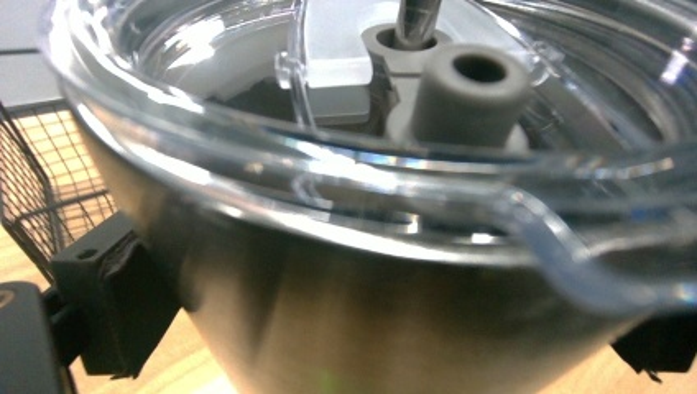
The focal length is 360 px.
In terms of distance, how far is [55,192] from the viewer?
32.1 centimetres

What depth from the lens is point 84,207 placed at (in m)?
0.314

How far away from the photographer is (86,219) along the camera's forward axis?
30.4 cm

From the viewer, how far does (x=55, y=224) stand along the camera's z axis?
296mm

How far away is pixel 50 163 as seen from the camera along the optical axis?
1.135ft

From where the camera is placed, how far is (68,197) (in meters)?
0.320
